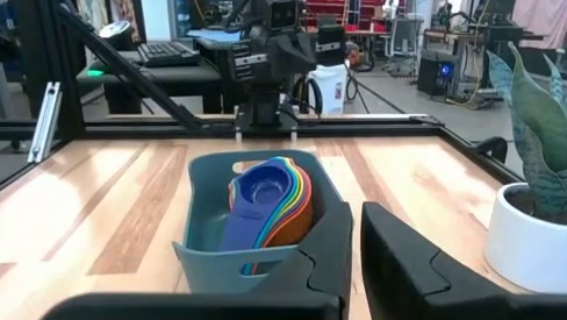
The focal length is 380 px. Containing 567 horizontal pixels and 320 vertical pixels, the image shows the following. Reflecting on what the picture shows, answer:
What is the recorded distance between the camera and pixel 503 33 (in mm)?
4357

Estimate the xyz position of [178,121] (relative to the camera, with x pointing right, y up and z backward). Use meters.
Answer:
(-0.203, 0.075, -0.759)

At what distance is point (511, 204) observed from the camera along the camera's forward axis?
0.377 metres

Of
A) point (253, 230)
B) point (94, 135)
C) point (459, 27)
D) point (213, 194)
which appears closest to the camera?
point (253, 230)

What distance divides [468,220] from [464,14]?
16.679 ft

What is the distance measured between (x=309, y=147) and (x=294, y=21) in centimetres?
24.0

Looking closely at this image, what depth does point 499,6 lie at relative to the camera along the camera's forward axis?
14.700 ft

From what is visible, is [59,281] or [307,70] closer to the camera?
[59,281]

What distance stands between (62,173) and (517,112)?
0.624 m

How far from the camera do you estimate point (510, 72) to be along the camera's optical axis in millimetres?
379

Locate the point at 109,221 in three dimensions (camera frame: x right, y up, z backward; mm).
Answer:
(-207, -74, -476)

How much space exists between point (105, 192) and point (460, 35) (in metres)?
5.028

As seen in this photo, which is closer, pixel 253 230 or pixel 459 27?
pixel 253 230

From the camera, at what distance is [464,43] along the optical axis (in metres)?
4.606

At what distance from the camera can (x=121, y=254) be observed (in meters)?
0.415

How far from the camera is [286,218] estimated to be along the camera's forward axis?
0.358 meters

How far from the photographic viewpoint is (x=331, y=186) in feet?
1.233

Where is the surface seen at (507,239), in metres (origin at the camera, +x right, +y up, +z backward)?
(0.223, -0.079, -0.355)

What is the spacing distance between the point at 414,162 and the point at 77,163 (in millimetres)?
564

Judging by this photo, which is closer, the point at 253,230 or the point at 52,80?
the point at 253,230

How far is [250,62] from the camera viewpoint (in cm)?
57.7

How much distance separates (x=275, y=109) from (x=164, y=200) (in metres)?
0.319

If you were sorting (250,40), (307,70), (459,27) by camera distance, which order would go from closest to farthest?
1. (307,70)
2. (250,40)
3. (459,27)
